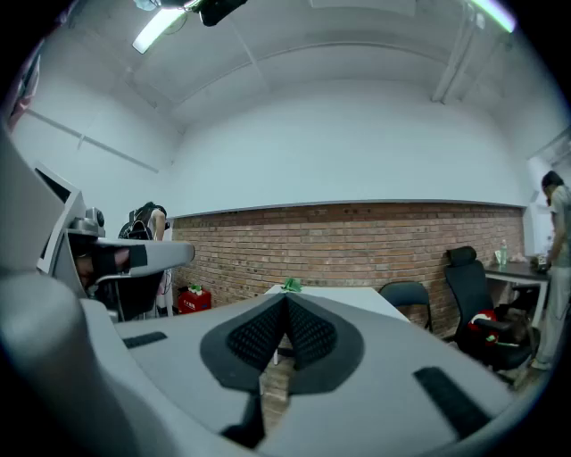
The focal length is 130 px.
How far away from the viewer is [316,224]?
109.7 cm

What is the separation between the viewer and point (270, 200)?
108.3cm

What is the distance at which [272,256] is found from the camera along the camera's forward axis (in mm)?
1164

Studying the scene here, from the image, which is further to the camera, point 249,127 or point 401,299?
point 249,127

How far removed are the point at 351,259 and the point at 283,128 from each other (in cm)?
134.5

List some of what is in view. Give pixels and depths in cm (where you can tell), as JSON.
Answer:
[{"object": "table", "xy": [349, 295], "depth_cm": 78.0}, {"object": "person", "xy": [558, 260]}]

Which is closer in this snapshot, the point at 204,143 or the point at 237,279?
the point at 237,279

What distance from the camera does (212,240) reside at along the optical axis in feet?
4.540

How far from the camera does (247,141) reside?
48.87 inches

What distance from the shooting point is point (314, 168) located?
1.011 m

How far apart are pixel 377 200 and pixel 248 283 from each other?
130.6cm

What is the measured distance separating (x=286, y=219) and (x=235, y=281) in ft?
2.597

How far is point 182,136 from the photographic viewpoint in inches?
68.05

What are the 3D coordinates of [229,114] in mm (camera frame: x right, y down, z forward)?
(-755, -1507, 1422)

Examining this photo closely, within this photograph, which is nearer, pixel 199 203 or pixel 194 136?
pixel 199 203

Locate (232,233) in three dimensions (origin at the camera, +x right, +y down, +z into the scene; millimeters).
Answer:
(-547, 66, 1319)

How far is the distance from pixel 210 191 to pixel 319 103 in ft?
4.807

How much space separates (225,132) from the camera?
1375 millimetres
